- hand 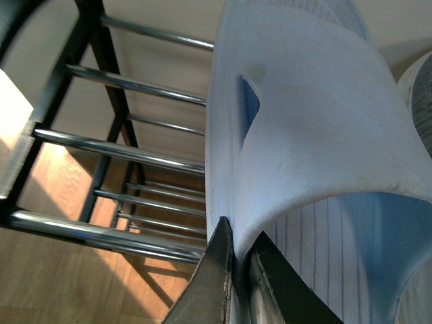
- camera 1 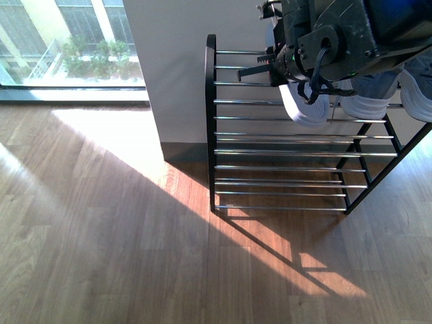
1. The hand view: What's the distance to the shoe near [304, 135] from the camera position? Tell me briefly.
About 8.0 cm from the camera.
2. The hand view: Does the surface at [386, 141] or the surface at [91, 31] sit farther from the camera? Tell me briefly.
the surface at [91, 31]
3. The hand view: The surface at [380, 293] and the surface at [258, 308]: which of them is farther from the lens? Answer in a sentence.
The surface at [380, 293] is further.
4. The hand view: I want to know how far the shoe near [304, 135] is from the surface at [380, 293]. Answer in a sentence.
That's roughly 10.3 cm.
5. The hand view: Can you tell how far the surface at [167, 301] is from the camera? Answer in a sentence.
The depth is 63.9 cm.
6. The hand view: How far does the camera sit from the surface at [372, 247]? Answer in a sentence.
Its depth is about 13.7 cm.
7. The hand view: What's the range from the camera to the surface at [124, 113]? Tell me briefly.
About 39.0 cm from the camera.
